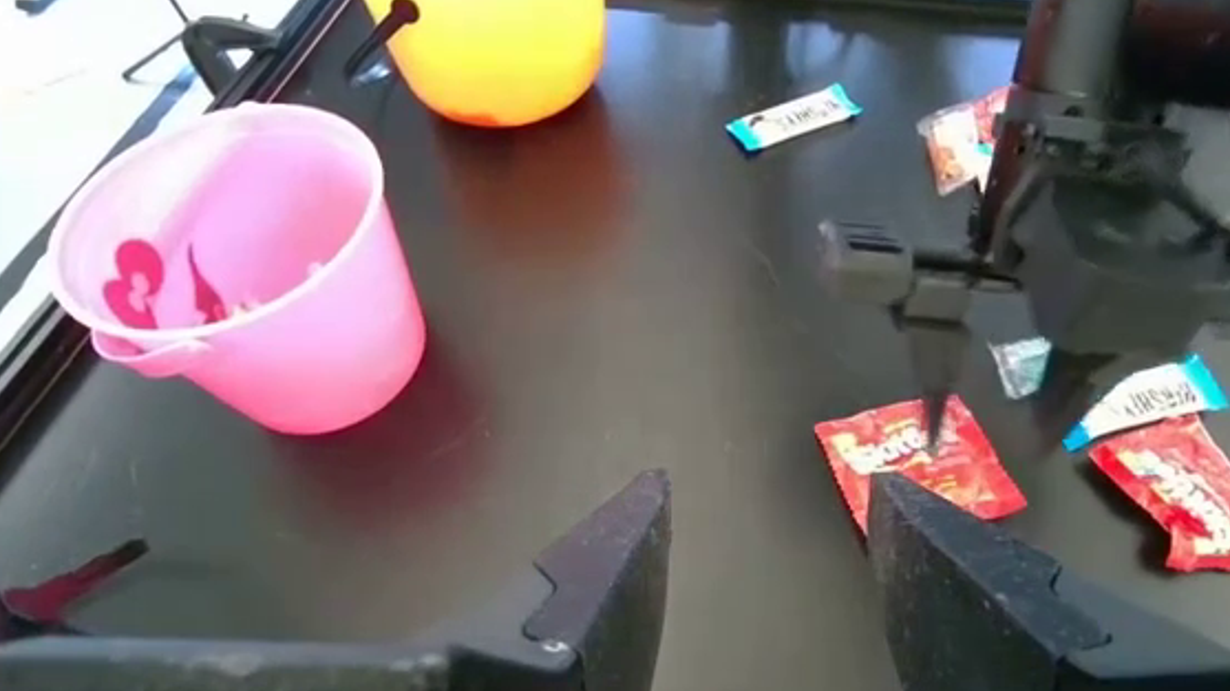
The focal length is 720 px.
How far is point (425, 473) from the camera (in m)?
0.378
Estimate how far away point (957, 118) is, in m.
0.503
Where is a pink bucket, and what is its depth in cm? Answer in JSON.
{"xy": [228, 270], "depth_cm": 40.2}
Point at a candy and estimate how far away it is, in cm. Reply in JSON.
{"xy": [1167, 464], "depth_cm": 35.6}
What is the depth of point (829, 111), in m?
0.519
